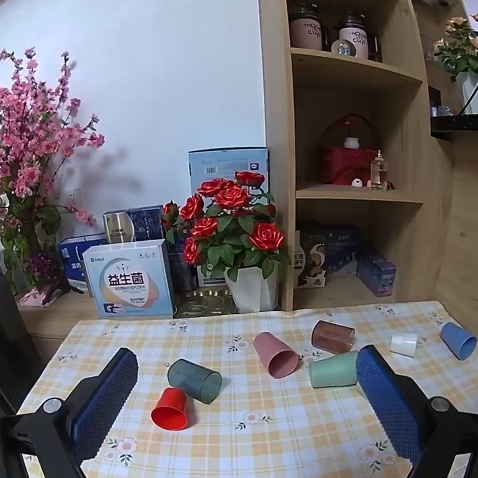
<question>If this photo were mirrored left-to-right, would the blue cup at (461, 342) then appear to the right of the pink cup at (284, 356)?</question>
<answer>No.</answer>
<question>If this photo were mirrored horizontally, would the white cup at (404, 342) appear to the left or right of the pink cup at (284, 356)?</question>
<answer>Left.</answer>
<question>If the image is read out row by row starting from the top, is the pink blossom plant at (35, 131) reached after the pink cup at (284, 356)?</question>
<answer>No.</answer>
